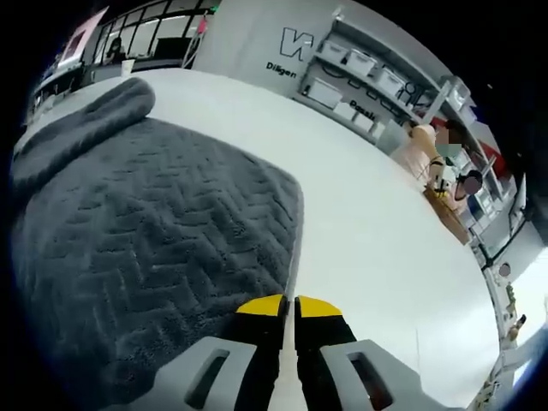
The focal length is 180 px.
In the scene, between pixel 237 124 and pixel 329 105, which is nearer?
pixel 237 124

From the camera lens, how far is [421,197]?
0.471m

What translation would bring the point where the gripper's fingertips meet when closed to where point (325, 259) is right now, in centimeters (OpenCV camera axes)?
(2.7, -1.2, 3.3)

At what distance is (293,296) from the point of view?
0.396 ft

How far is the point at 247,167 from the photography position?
0.695 feet

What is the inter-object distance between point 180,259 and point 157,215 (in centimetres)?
4.9

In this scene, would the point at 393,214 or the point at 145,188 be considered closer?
the point at 145,188

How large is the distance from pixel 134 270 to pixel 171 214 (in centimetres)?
5.8

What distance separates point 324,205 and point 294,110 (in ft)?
1.970

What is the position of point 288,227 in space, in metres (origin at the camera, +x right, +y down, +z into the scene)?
(0.004, 0.014, 0.166)

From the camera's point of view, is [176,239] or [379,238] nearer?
[176,239]

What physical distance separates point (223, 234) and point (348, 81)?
8.152 feet

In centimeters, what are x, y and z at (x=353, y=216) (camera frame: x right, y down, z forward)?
(9.3, 0.5, 23.0)

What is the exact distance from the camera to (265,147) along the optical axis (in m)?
0.293

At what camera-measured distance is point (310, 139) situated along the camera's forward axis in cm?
40.9

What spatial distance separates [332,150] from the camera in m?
0.414

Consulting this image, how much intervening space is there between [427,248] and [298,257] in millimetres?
270

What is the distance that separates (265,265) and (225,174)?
113 mm

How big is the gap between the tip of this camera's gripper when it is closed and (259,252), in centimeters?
3.9

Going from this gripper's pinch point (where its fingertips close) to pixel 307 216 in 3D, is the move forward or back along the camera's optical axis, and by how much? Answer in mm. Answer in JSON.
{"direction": "forward", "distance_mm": 68}

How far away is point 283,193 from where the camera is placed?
0.197 metres

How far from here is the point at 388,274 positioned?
17.2 centimetres

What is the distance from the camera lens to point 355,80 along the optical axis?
171.1 cm

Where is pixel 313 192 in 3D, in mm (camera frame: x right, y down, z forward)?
(40, -27, 238)

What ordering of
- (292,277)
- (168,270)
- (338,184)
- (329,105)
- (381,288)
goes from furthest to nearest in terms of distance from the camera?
1. (329,105)
2. (338,184)
3. (381,288)
4. (292,277)
5. (168,270)

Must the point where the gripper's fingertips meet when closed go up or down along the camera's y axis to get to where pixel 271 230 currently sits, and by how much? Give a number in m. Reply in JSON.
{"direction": "up", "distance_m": 0.039}

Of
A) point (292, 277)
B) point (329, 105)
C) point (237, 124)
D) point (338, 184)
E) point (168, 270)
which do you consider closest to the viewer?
point (168, 270)
